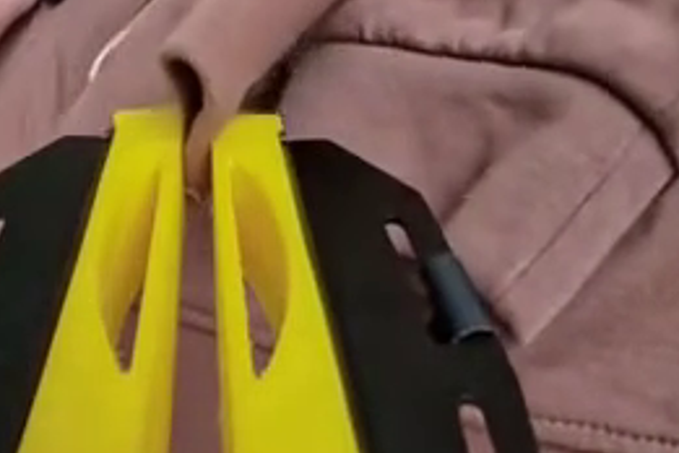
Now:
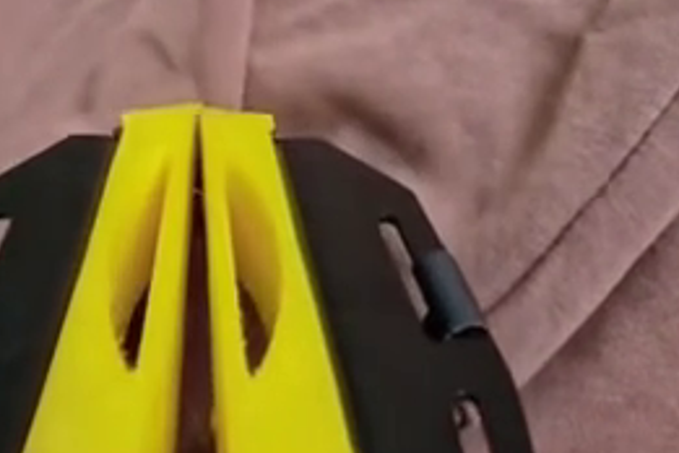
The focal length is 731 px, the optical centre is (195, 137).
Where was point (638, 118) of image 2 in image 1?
out of view
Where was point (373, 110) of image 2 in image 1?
out of view
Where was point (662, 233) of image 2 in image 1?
out of view
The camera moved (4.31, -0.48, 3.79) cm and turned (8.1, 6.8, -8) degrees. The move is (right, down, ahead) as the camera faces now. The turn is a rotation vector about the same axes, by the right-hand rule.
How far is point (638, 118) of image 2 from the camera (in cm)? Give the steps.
Same point in image 1: out of view, so can't triangulate
Estimated depth: about 11.3 cm
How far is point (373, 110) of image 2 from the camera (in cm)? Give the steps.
Same point in image 1: out of view, so can't triangulate
Estimated depth: about 16.2 cm
